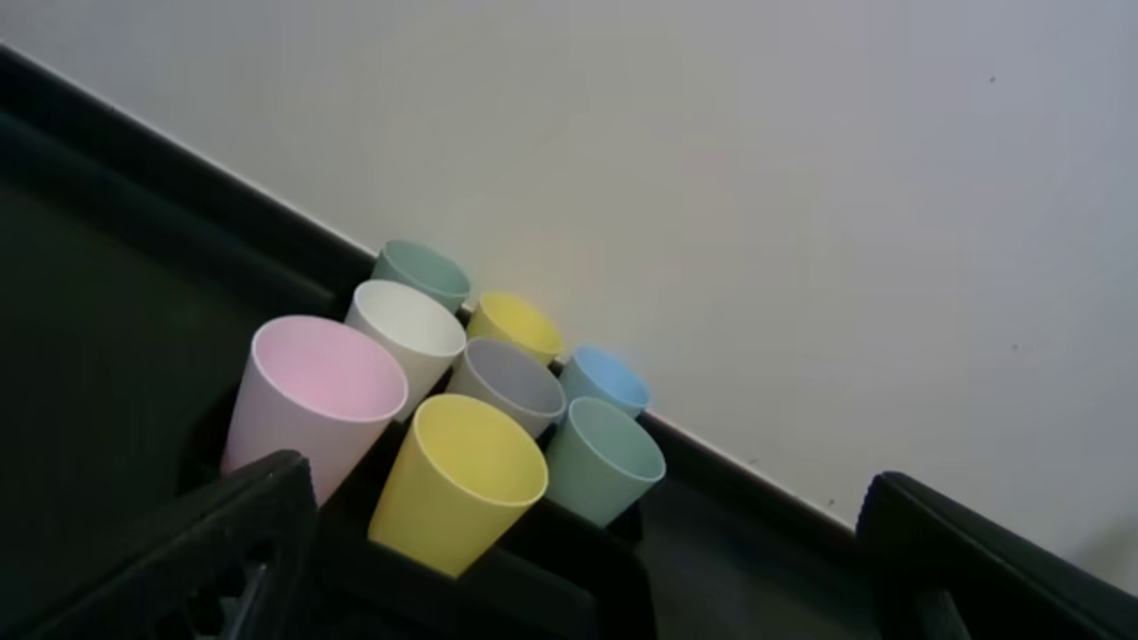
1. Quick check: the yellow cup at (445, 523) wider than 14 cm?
No
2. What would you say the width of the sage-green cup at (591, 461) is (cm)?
6.7 cm
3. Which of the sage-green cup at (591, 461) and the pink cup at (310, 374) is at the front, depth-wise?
The pink cup
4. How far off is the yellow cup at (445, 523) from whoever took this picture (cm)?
27.0 cm
